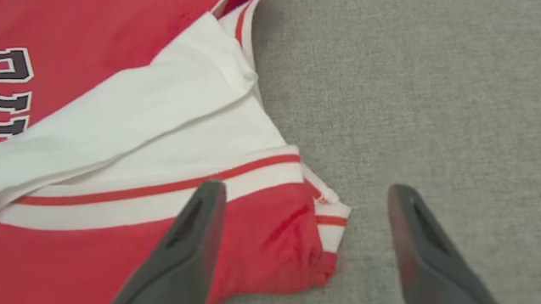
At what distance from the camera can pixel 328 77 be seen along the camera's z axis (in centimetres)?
19.9

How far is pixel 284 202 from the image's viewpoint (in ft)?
0.473

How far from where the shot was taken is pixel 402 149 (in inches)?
6.80

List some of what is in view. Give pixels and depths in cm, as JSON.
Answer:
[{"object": "white sleeve", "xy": [92, 116], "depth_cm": 18.0}]

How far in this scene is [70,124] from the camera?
0.593 ft

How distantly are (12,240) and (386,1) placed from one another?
0.674ft

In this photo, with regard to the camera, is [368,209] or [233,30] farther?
[233,30]

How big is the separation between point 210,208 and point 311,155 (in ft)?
0.292

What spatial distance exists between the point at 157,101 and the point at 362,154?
8.8 centimetres

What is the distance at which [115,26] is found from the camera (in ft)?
0.733

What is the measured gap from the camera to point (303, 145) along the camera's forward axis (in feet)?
0.594

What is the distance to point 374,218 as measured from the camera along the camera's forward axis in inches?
6.28

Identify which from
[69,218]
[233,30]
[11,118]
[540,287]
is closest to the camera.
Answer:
[540,287]

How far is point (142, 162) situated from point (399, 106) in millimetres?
113

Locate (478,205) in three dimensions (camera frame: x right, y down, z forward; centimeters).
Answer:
(8.2, 2.1, 15.6)

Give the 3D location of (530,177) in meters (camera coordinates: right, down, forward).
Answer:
(0.105, 0.010, 0.158)

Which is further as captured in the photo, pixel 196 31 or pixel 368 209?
pixel 196 31

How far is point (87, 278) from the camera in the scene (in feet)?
0.510
